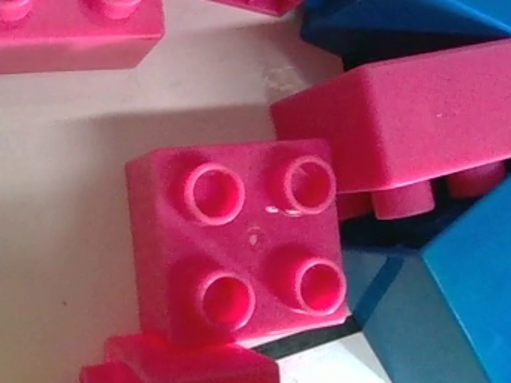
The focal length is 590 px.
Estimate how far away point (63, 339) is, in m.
0.10
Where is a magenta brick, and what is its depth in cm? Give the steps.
Pixel: (406, 122)
Edges: (392, 60), (424, 211)
Size in the image = √((424 − 392)² + (211 − 60)²) = 154 px
Real size ≈ 2.5 cm
Depth = focal length × real size / size in the image = 590 × 2.5 / 154 = 9.6 cm
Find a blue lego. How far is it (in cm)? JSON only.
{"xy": [492, 312], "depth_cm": 9.3}
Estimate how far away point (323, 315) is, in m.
0.09
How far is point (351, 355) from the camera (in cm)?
12.1
